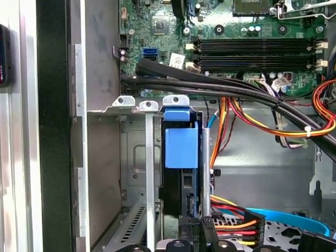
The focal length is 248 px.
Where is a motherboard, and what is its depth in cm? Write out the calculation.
Position in the image: (257, 14)
Endpoints: (120, 36), (324, 36)
Span in pixels = 324 - 120 = 204 px
Physical span: about 24.3 cm
Depth = focal length * physical span / span in pixels = 248 * 24.3 / 204 = 29.5 cm
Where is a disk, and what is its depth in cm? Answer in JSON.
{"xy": [182, 148], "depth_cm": 16.1}
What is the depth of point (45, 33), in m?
0.145
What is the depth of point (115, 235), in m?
0.223
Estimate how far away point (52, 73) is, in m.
0.146
